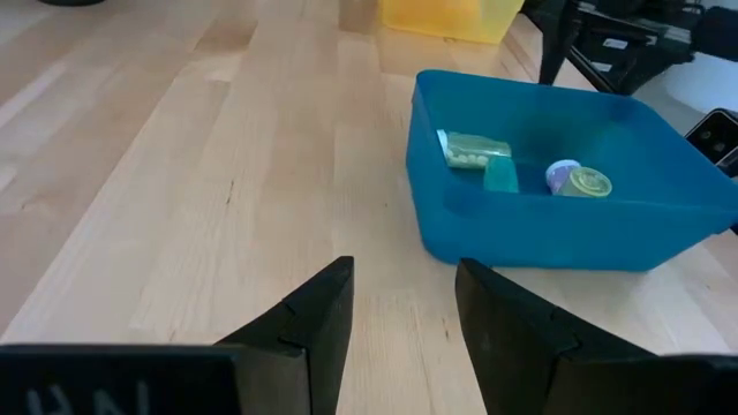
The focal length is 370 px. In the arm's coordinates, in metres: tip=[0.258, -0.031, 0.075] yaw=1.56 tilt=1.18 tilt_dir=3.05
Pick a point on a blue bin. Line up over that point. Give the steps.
Blue bin: at (577, 231)
Going straight down, the gripper lands at: (360, 394)
Error right in the image ≈ 0.112 m
Error up in the image ≈ 0.075 m
Image right, in the arm's axes = (cos(yaw), sin(yaw)) = (cos(1.56), sin(1.56)) = (0.011, 1.000)
Image up, in the arm's axes = (-sin(yaw), cos(yaw)) = (-1.000, 0.011)
Move = error right * image right + error up * image up = 0.112 * (0.011, 1.000) + 0.075 * (-1.000, 0.011) = (-0.074, 0.113) m
New position = tip + move = (0.258, -0.031) + (-0.074, 0.113) = (0.184, 0.082) m
Length of the move = sqrt((-0.074)^2 + 0.113^2) = 0.135 m
Lined up already (within 0.02 m)? 0.135 >= 0.02, so no
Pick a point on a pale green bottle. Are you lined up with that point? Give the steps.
Pale green bottle: at (475, 150)
Going straight down, the gripper lands at: (360, 394)
Error right in the image ≈ 0.080 m
Error up in the image ≈ 0.172 m
Image right, in the arm's axes = (cos(yaw), sin(yaw)) = (cos(1.56), sin(1.56)) = (0.011, 1.000)
Image up, in the arm's axes = (-sin(yaw), cos(yaw)) = (-1.000, 0.011)
Move = error right * image right + error up * image up = 0.080 * (0.011, 1.000) + 0.172 * (-1.000, 0.011) = (-0.171, 0.082) m
New position = tip + move = (0.258, -0.031) + (-0.171, 0.082) = (0.087, 0.051) m
Length of the move = sqrt((-0.171)^2 + 0.082^2) = 0.190 m
Lined up (within 0.02 m)? 0.190 >= 0.02, so no
